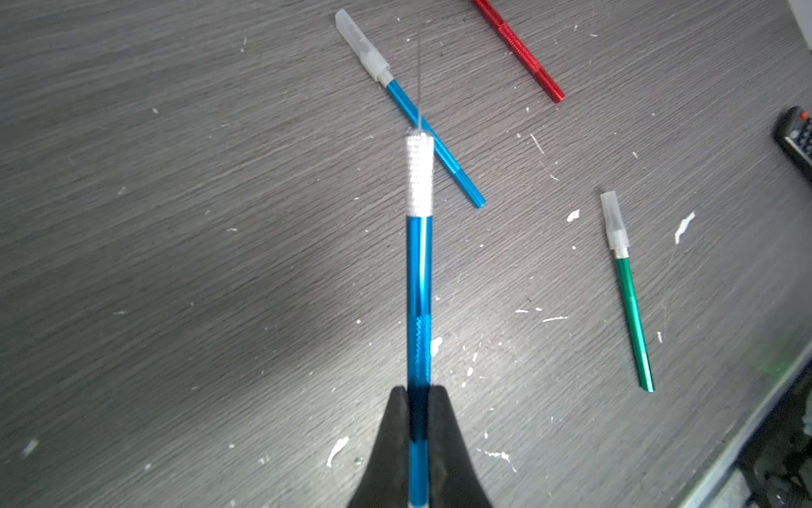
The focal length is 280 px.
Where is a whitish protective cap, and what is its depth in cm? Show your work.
Location: (615, 230)
Endpoints: (604, 193), (620, 248)
Size in pixels = √((620 − 604)² + (248 − 193)²) = 57 px
Real size ≈ 4.0 cm
Distance from the camera = focal length × real size / size in pixels = 280 × 4.0 / 57 = 19.6 cm
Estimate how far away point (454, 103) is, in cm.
19.4
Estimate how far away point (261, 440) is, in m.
0.146
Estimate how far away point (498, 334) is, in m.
0.186
